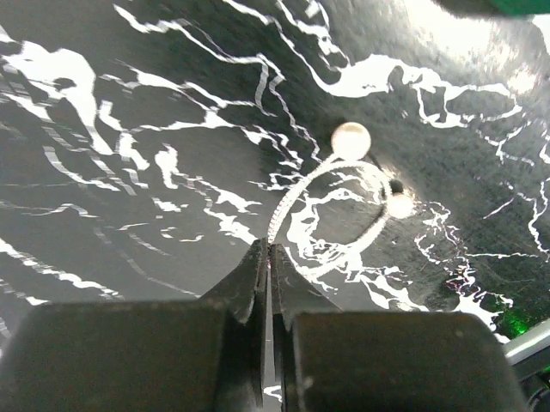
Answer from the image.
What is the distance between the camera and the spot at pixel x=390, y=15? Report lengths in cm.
~13.1 cm.
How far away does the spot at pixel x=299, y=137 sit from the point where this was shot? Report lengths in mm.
~159 mm.
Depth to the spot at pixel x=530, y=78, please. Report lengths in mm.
~137 mm.
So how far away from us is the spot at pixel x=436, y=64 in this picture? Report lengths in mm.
~138 mm.
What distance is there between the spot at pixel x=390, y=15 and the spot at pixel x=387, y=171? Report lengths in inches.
~2.6 in.
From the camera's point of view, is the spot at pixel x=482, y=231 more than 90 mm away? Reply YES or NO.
YES.
